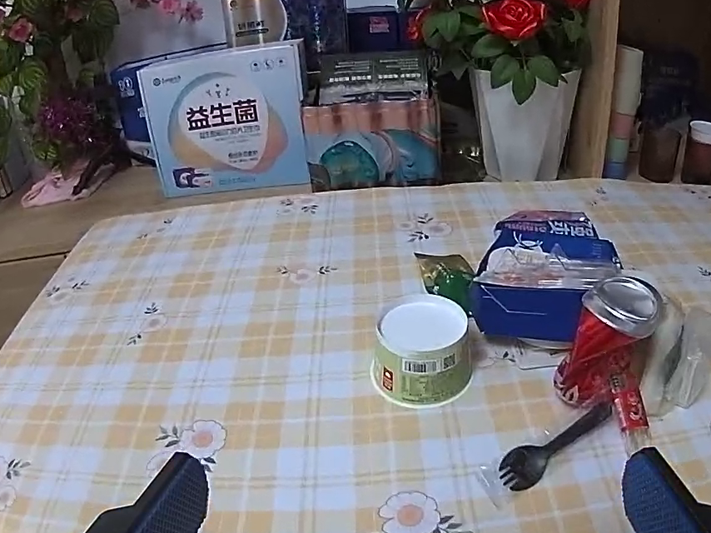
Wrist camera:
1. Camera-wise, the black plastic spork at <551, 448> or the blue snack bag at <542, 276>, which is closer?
Should be the black plastic spork.
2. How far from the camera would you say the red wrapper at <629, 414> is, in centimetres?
It's about 35.1 centimetres away.
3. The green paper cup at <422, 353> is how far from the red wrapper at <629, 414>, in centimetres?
Around 16.3 centimetres, point to point.
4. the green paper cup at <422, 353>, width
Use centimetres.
roughly 7.6 centimetres
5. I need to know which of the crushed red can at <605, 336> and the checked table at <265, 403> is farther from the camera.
The checked table is deeper.
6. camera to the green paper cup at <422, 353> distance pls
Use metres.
About 0.374 metres from the camera.
